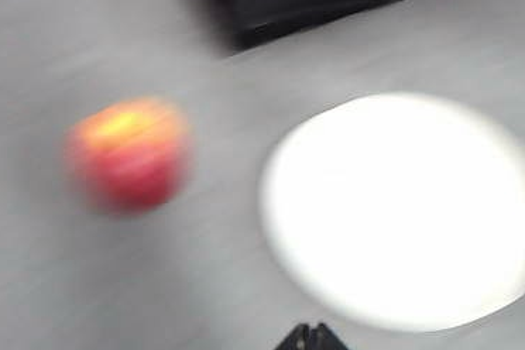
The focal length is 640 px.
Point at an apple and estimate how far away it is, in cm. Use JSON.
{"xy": [129, 151], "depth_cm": 42.7}
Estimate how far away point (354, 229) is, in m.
0.484
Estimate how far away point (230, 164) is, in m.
0.508
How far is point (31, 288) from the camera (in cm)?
43.6
